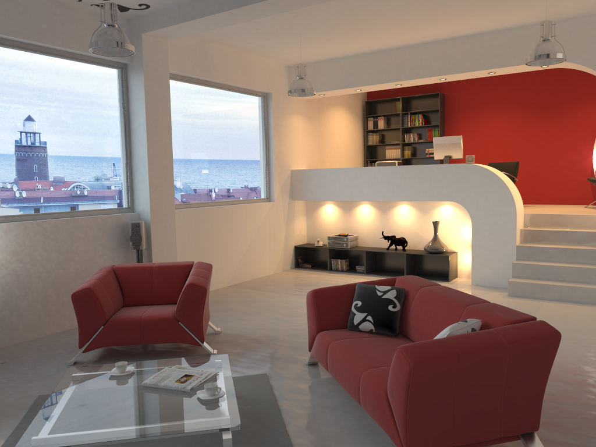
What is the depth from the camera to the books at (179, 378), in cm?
329.1
